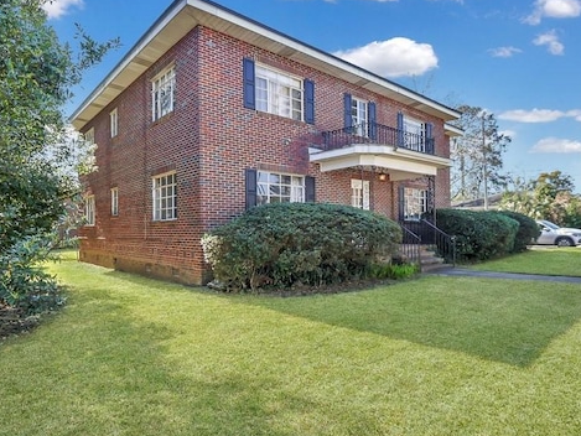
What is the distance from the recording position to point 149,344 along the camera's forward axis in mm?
4757

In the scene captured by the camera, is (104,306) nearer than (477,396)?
No

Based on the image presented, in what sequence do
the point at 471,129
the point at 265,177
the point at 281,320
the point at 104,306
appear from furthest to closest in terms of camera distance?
the point at 471,129, the point at 265,177, the point at 104,306, the point at 281,320

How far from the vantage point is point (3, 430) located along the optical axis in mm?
2874

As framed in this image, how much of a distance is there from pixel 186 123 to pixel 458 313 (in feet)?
24.8

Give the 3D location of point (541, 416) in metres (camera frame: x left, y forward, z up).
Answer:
(-1.88, 2.74, -1.49)

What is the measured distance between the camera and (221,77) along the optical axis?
9.61 metres

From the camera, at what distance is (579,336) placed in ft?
15.0

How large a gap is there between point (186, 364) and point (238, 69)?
7.91 metres

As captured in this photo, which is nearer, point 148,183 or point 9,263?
point 9,263

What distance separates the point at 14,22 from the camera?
4621 mm

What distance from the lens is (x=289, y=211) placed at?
27.6 ft

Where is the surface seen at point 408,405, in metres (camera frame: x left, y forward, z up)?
(-0.95, 3.00, -1.51)

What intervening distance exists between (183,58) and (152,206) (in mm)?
4205

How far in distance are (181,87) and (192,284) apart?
4997 mm

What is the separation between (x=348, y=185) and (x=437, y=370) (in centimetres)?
911

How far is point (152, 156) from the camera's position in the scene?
1148 centimetres

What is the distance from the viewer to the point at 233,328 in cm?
531

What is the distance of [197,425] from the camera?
2.81 metres

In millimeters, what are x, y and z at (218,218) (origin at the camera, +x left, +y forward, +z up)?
(1713, 9299, -24)

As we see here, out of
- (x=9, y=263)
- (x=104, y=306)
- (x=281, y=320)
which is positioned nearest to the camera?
(x=9, y=263)

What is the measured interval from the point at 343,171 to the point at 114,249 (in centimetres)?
854
